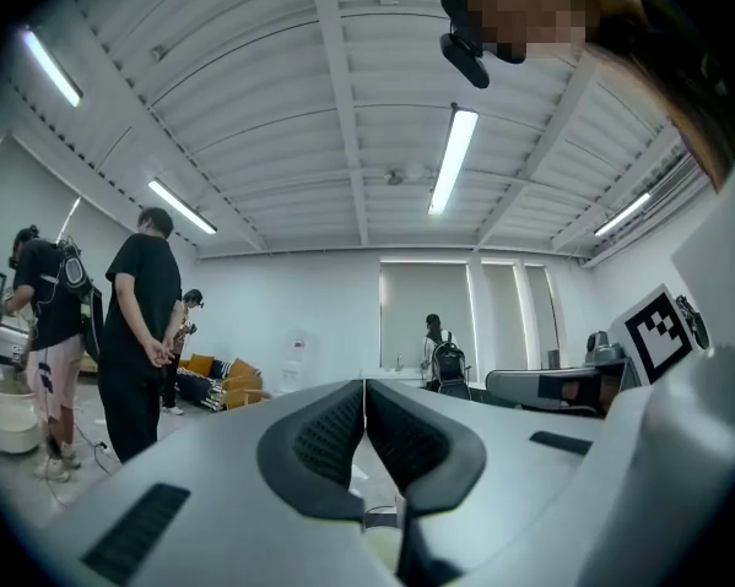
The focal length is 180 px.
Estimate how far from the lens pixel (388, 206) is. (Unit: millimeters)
It's 2602 millimeters away.
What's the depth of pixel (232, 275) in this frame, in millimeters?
I'd say 3482 millimeters.
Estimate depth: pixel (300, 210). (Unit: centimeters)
264.9 centimeters, roughly.
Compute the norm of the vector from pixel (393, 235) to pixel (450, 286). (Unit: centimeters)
That's roughly 143.5 centimeters.
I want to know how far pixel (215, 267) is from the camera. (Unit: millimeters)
3558 millimeters, roughly.
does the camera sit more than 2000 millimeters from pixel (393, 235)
yes
